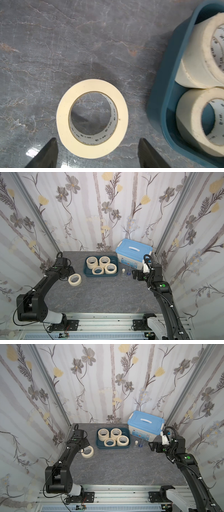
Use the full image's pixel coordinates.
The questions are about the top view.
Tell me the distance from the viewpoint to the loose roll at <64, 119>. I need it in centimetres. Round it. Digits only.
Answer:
18
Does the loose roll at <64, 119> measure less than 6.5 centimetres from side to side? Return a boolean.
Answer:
False
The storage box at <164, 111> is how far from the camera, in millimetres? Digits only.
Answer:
173
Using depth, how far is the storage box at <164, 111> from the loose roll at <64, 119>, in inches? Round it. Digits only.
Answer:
6
